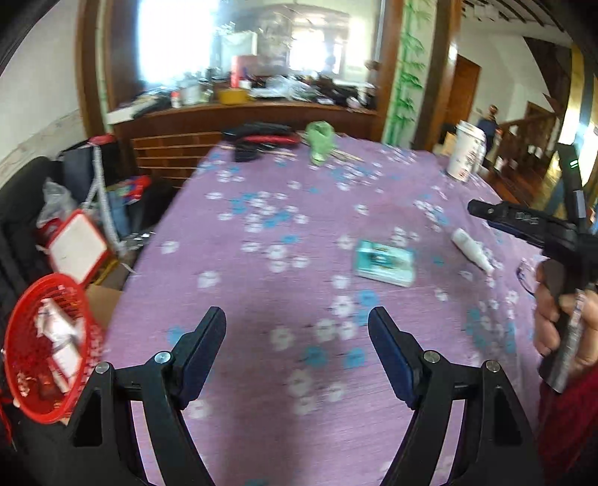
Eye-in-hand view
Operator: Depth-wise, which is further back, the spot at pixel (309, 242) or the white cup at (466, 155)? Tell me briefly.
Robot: The white cup at (466, 155) is the more distant one.
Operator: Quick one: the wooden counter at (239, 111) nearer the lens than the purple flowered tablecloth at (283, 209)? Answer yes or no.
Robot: no
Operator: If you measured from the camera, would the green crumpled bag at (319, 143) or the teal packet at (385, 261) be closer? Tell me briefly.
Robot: The teal packet sits closer.
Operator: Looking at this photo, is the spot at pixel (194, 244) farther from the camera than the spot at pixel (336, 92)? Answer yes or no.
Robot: no
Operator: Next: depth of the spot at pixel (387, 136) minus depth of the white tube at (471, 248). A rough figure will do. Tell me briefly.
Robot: Depth difference is 25 in.
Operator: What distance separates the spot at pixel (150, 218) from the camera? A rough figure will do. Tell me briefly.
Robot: Looks like 32 in.
